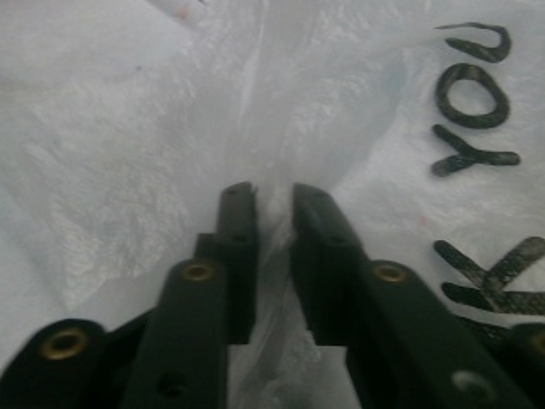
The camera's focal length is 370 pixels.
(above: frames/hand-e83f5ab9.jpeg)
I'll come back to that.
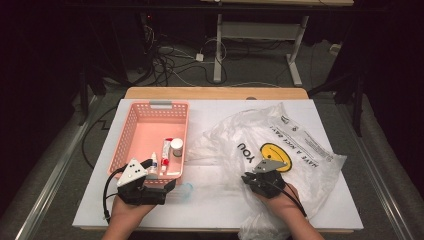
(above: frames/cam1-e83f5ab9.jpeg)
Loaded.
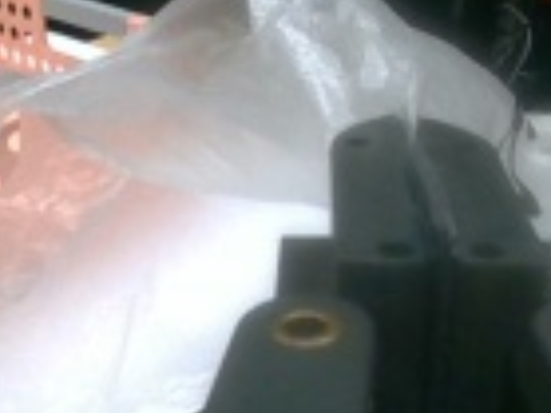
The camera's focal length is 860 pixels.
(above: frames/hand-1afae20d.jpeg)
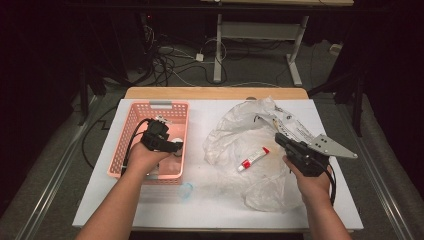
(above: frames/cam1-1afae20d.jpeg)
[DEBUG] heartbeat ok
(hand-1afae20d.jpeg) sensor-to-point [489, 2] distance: 191 cm
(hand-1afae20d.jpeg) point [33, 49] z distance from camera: 54 cm
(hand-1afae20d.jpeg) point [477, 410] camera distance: 8 cm
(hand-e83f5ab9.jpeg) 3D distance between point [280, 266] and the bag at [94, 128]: 8 cm
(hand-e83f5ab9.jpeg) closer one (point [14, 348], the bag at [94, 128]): point [14, 348]
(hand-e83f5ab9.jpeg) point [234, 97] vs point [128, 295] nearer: point [128, 295]
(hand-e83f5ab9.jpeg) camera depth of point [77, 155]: 12 cm
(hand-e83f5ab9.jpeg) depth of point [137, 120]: 13 cm
